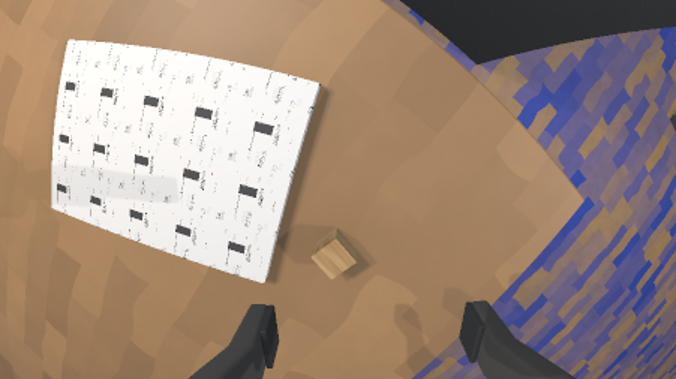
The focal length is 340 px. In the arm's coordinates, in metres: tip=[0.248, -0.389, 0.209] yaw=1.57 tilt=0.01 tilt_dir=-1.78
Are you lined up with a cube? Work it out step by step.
Cube: pixel (335, 253)
Where the gripper would land: (360, 207)
Error right in the picture ~ -0.020 m
Error up in the picture ~ -0.029 m
Picture right, in the arm's axes = (cos(yaw), sin(yaw)) = (cos(1.57), sin(1.57)) = (0.001, 1.000)
Picture up, in the arm's axes = (-sin(yaw), cos(yaw)) = (-1.000, 0.001)
Move = error right * picture right + error up * picture up = -0.020 * (0.001, 1.000) + (-0.029) * (-1.000, 0.001) = (0.029, -0.020) m
New position = tip + move = (0.248, -0.389) + (0.029, -0.020) = (0.277, -0.409) m
Distance to move = sqrt(0.029**2 + (-0.020)**2) = 0.035 m
Lined up (within 0.02 m)? 0.035 >= 0.02, so no
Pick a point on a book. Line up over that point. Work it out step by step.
Book: pixel (179, 150)
Where the gripper would land: (360, 207)
Error right in the picture ~ -0.144 m
Error up in the picture ~ 0.055 m
Picture right, in the arm's axes = (cos(yaw), sin(yaw)) = (cos(1.57), sin(1.57)) = (0.001, 1.000)
Picture up, in the arm's axes = (-sin(yaw), cos(yaw)) = (-1.000, 0.001)
Move = error right * picture right + error up * picture up = -0.144 * (0.001, 1.000) + 0.055 * (-1.000, 0.001) = (-0.055, -0.144) m
New position = tip + move = (0.248, -0.389) + (-0.055, -0.144) = (0.193, -0.533) m
Distance to move = sqrt((-0.055)**2 + (-0.144)**2) = 0.154 m
Lined up already (within 0.02 m)? 0.154 >= 0.02, so no
